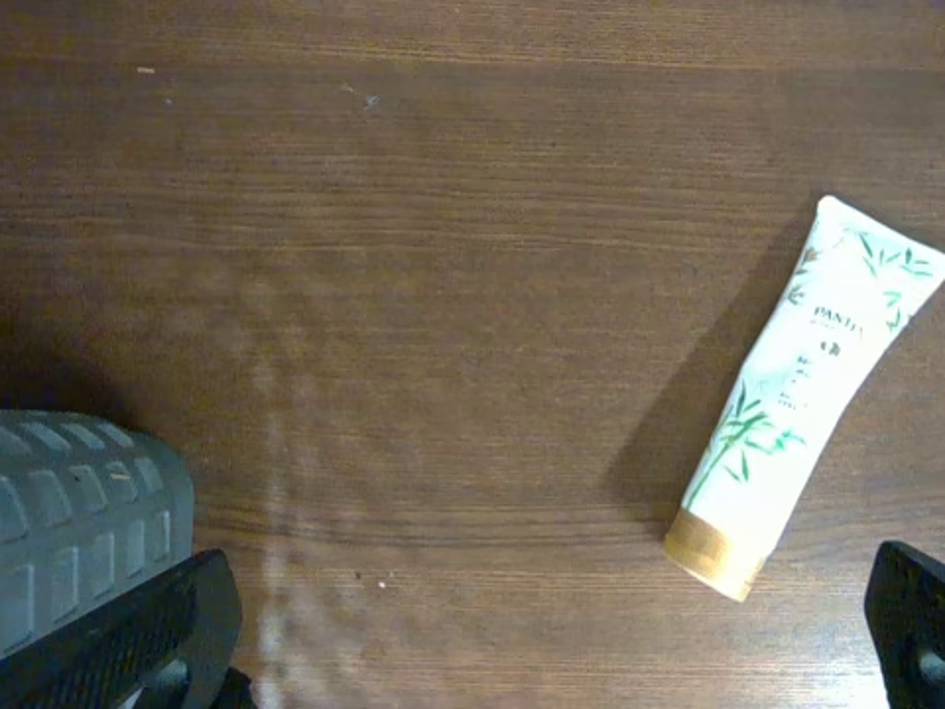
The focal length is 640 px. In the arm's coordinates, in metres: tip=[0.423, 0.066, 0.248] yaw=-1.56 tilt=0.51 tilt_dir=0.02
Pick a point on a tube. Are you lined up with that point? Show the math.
Tube: at (867, 274)
Spot straight below the gripper: (557, 443)
Offset right in the image: about 0.162 m
Offset up in the image: about 0.091 m
Image right, in the arm's axes = (cos(yaw), sin(yaw)) = (cos(-1.56), sin(-1.56)) = (0.011, -1.000)
Image up, in the arm's axes = (-sin(yaw), cos(yaw)) = (1.000, 0.011)
Move = offset right * image right + offset up * image up = 0.162 * (0.011, -1.000) + 0.091 * (1.000, 0.011) = (0.093, -0.161) m
Target = tip + move = (0.423, 0.066) + (0.093, -0.161) = (0.516, -0.095) m
Distance to move = sqrt(0.093^2 + (-0.161)^2) = 0.186 m
Lined up (within 0.02 m)? 0.186 >= 0.02, so no
